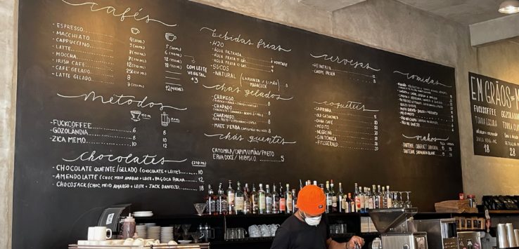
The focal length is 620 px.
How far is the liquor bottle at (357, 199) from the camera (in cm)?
616.0
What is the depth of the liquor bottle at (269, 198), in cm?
543.0
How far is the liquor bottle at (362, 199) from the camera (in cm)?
623.0
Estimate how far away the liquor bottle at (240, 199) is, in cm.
519.9
